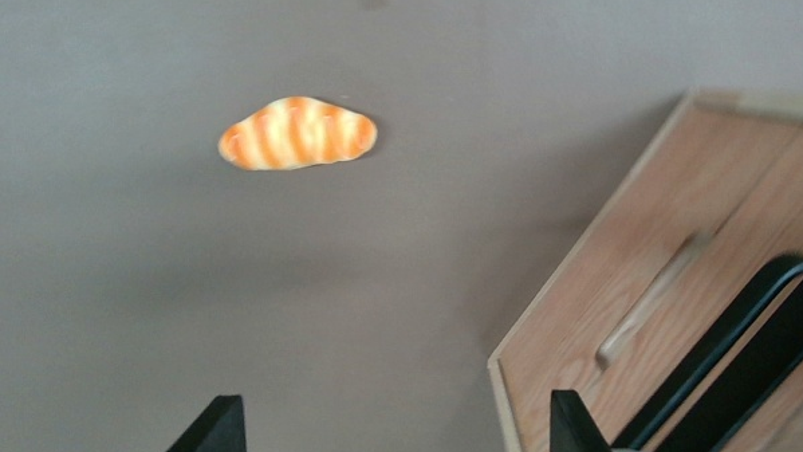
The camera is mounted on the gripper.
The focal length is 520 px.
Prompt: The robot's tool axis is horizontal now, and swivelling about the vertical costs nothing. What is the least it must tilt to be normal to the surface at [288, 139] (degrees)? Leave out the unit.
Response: 86

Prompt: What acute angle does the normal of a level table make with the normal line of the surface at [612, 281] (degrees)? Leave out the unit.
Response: 89

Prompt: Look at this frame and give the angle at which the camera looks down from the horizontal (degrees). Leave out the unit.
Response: 72

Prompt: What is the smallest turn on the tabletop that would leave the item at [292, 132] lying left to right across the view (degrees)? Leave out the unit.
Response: 1

